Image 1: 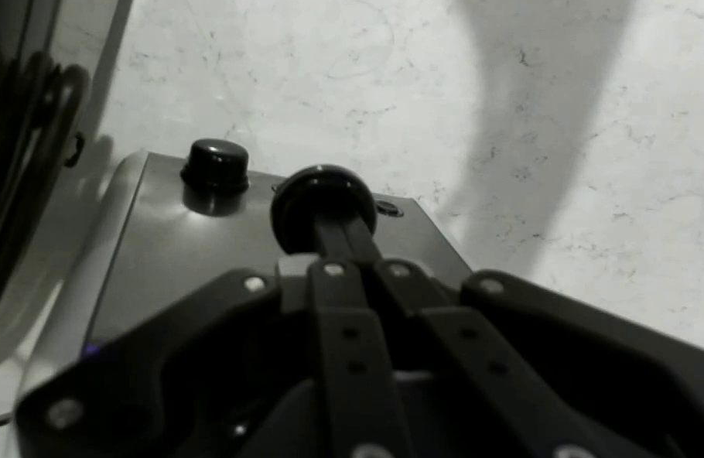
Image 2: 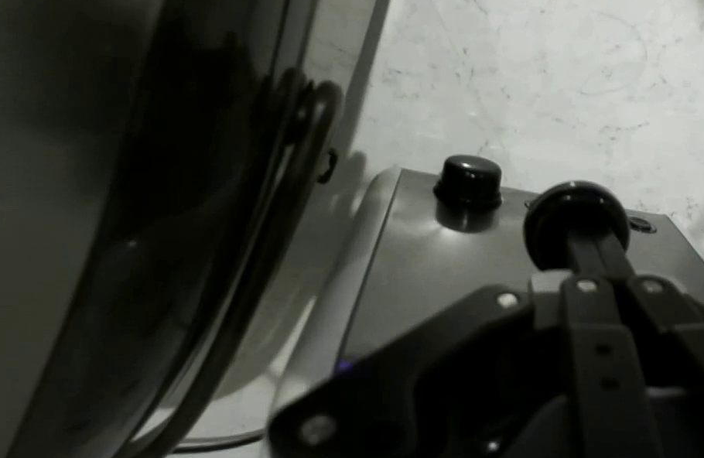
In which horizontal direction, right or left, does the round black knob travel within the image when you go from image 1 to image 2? right
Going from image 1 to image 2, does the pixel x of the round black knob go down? no
